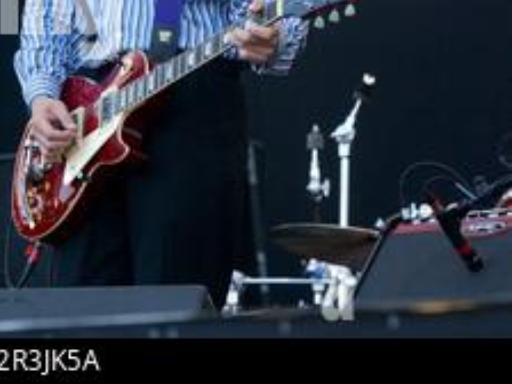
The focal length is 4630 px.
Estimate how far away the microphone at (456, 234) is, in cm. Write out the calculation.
Edges: (434, 197), (475, 272)
Actual size across the view ≈ 12.6 cm
Size in pixels = √((475 - 434)² + (272 - 197)²) = 85 px
Distance from the camera = focal length · actual size / size in pixels = 4630 · 12.6 / 85 = 686.3 cm
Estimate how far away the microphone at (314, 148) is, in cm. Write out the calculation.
Edges: (317, 124), (317, 203)
Actual size across the view ≈ 25.7 cm
Size in pixels = 203 - 124 = 79 px
Distance from the camera = focal length · actual size / size in pixels = 4630 · 25.7 / 79 = 1506.2 cm
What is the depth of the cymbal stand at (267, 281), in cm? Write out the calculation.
Edges: (227, 291), (320, 297)
Actual size across the view ≈ 27.0 cm
Size in pixels = √((320 - 227)² + (297 - 291)²) = 93 px
Distance from the camera = focal length · actual size / size in pixels = 4630 · 27.0 / 93 = 1344.2 cm
